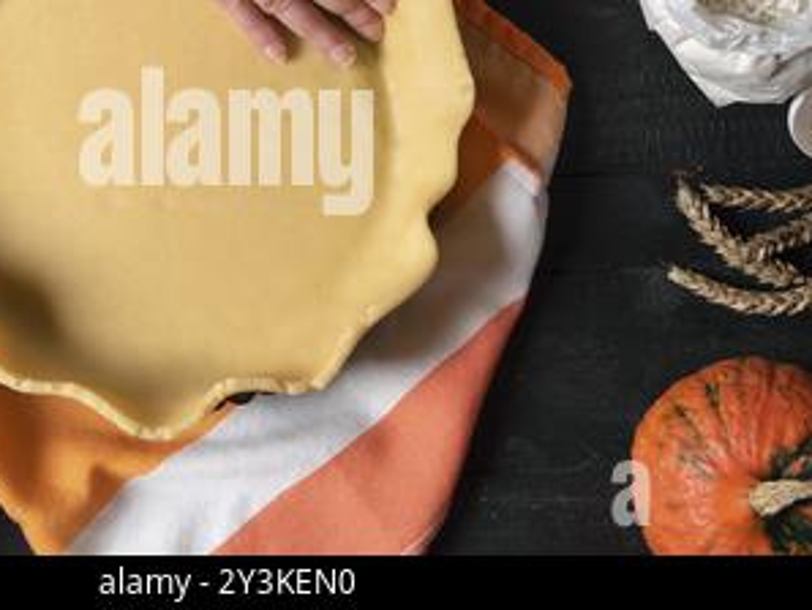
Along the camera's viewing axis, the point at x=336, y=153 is 41.5 in out.
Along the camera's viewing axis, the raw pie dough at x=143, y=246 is 41.1 in out.
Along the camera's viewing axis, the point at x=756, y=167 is 44.0 in out.
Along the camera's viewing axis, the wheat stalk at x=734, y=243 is 43.1 in out.
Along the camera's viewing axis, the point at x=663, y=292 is 43.8 in out.
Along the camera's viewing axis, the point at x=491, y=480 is 43.5 in out.
